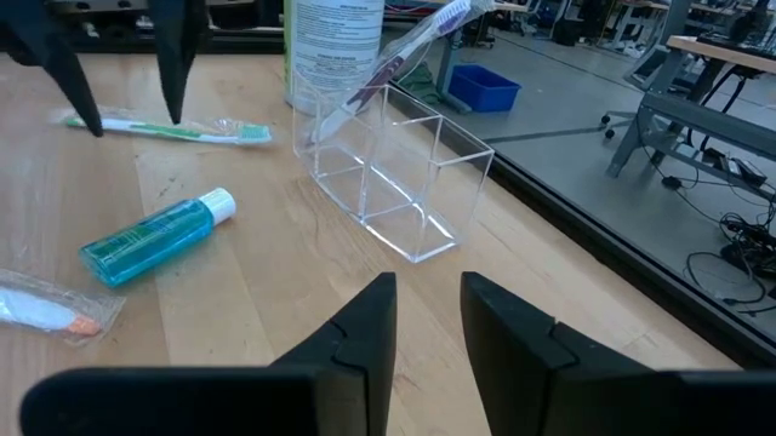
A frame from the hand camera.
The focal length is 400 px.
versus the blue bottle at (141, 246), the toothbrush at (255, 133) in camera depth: farther
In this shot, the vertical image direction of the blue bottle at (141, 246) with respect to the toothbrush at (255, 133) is down.
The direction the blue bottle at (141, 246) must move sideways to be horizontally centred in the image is right.
